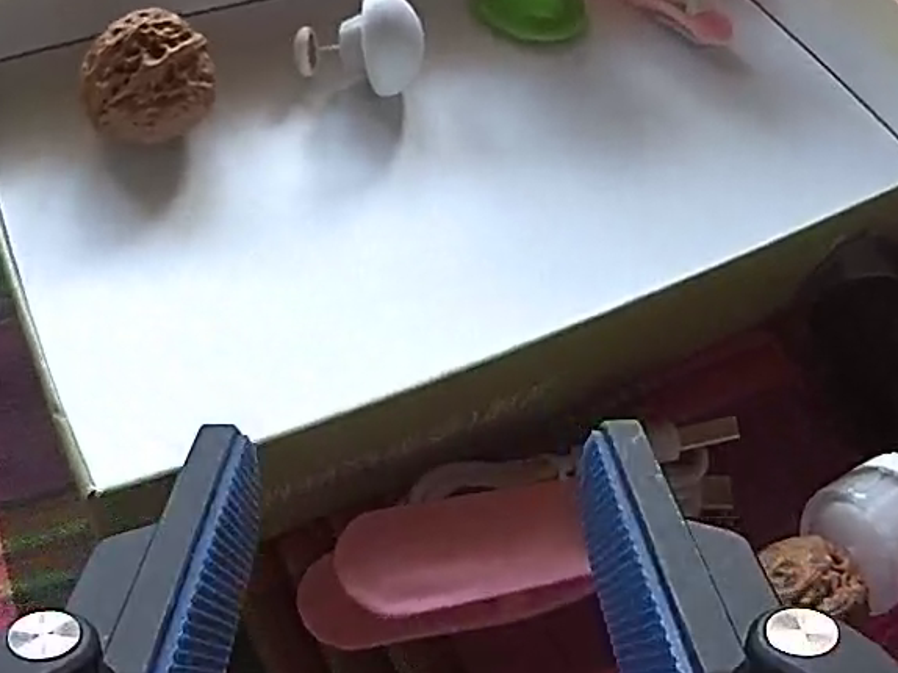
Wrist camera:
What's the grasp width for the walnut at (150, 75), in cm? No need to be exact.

3 centimetres.

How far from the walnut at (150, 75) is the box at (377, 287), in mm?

66 millimetres.

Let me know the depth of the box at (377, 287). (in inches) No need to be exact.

8 inches.

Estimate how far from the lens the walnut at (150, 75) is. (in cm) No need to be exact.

20 centimetres.

